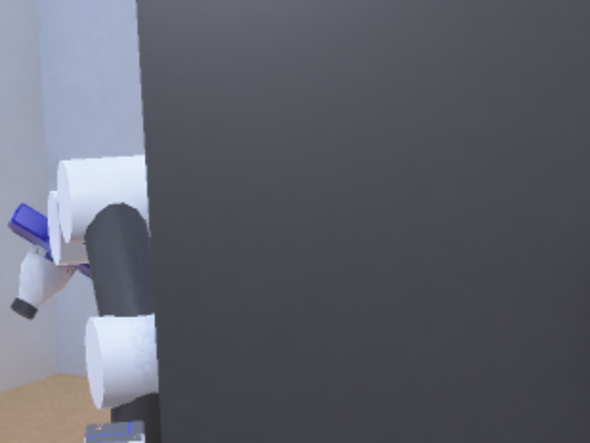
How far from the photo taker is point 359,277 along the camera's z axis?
606 mm

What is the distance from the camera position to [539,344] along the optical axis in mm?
599

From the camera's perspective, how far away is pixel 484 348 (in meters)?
0.603

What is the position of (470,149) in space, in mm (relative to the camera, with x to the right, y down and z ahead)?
(95, -39, 593)

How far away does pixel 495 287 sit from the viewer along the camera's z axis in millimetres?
599

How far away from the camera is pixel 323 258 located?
23.90 inches

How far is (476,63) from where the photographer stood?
58.9 cm

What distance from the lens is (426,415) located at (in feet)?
2.000

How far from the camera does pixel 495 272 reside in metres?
0.598

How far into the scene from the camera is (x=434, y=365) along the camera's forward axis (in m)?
0.606
